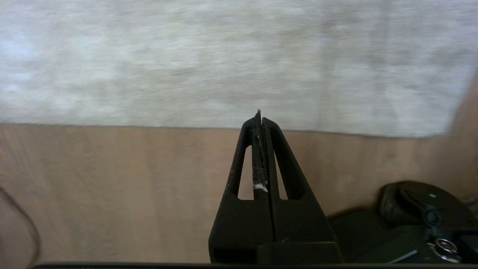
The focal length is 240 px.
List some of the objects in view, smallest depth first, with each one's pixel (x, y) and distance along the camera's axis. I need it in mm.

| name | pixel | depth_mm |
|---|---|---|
| white cloth | [396, 68] | 416 |
| dark cable | [33, 231] | 655 |

